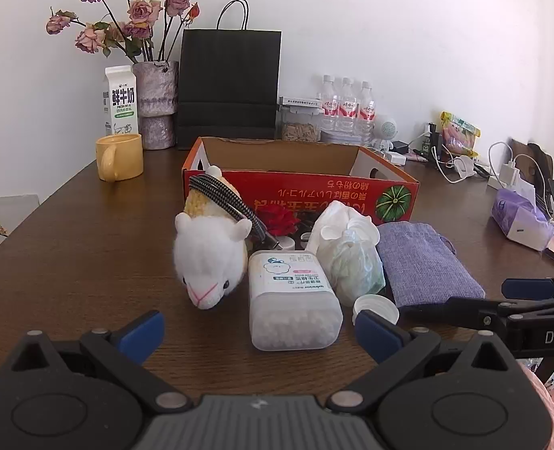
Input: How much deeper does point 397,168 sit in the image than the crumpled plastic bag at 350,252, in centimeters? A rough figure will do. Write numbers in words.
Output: Twenty-one centimetres.
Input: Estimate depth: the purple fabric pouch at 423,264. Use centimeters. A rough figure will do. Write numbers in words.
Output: Twenty-eight centimetres.
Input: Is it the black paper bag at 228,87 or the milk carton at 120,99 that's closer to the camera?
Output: The milk carton.
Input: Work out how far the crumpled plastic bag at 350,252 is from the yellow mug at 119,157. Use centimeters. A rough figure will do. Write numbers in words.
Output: Forty-five centimetres.
